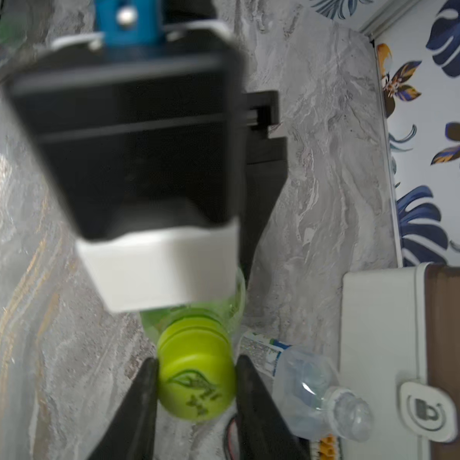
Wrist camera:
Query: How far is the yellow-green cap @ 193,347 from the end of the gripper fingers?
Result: 1.6 cm
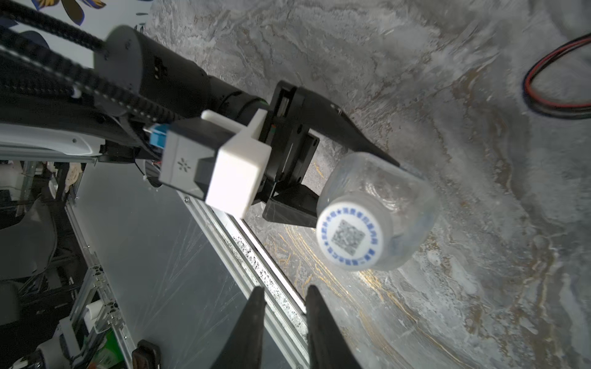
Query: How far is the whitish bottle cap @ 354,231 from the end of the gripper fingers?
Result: 4.2 cm
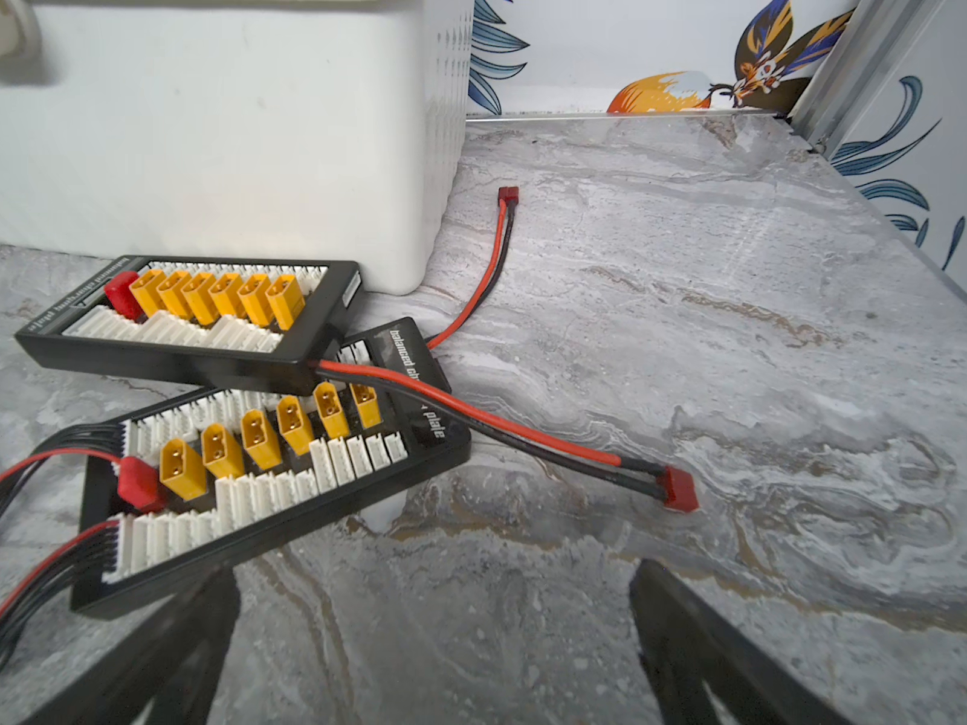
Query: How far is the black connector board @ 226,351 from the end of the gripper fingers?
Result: 11.6 cm
